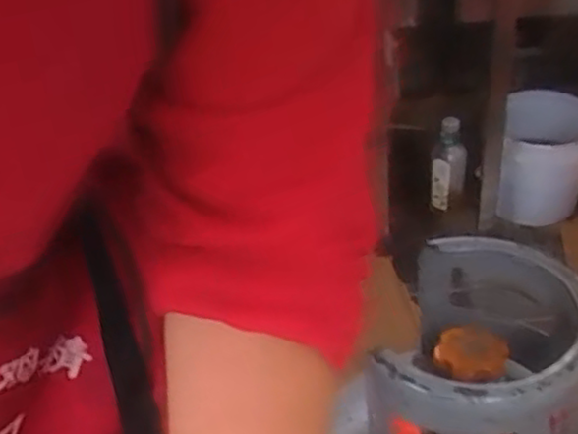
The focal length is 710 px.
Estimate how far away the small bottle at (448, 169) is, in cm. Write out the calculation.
Edge pixels: (451, 116), (446, 210)
Physical span ≈ 22.6 cm
Span in the image = √((451 − 446)² + (210 − 116)²) = 94 px
Depth = focal length × physical span ÷ span in the image = 710 × 22.6 ÷ 94 = 170.7 cm
